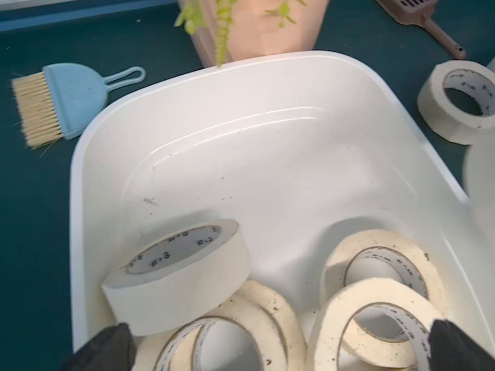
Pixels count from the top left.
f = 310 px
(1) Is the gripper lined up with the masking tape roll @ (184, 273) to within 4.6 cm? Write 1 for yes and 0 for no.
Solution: 0
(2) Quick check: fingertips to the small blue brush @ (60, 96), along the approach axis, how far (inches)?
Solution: 12.1 in in the pointing direction.
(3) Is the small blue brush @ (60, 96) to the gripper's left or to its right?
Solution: My answer: left.
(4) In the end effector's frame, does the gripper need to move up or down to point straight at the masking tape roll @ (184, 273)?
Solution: The gripper should go down.
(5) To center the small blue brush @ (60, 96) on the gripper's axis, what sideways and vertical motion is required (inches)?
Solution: It's 11.0 in to the left and 1.4 in down.
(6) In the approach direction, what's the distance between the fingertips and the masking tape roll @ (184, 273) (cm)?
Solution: Something like 9.1 cm.
